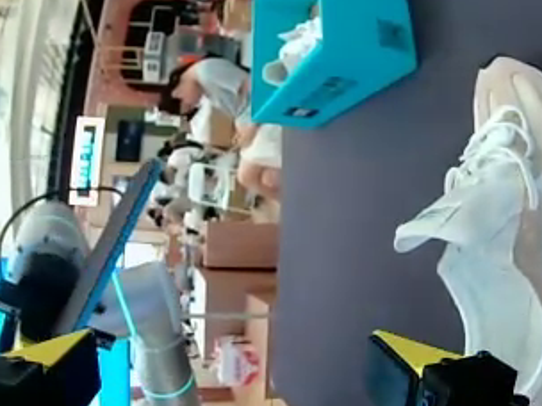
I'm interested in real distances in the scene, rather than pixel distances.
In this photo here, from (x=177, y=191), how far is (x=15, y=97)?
341.9 centimetres

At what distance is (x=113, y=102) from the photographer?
22.429 ft

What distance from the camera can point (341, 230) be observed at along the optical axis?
2.150 feet

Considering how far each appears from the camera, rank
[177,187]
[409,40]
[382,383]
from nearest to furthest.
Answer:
[382,383] < [409,40] < [177,187]

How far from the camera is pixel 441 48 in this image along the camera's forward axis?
0.398 m

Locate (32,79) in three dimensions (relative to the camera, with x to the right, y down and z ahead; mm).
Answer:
(-4087, -2182, 5325)

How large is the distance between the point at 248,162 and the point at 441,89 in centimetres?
176.2

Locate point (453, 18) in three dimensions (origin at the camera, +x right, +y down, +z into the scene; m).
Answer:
(0.222, -0.215, 0.369)

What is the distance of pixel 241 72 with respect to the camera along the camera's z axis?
1.907 m

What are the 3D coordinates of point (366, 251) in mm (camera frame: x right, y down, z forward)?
(149, 75, 568)

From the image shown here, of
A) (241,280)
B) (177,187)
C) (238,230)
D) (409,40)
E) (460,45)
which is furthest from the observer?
(177,187)

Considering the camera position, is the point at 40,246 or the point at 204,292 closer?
the point at 40,246

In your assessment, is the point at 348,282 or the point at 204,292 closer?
the point at 348,282

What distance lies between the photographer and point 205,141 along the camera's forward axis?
4078 mm

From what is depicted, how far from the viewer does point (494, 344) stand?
238 mm

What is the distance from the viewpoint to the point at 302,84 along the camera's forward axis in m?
0.531

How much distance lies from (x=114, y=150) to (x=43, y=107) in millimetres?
1693

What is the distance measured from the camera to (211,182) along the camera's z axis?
4216mm

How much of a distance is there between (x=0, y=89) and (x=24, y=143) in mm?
1046

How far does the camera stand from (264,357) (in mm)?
2098

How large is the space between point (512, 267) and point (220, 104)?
6.625ft

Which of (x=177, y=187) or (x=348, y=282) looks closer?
(x=348, y=282)

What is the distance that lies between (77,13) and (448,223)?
8.073 metres
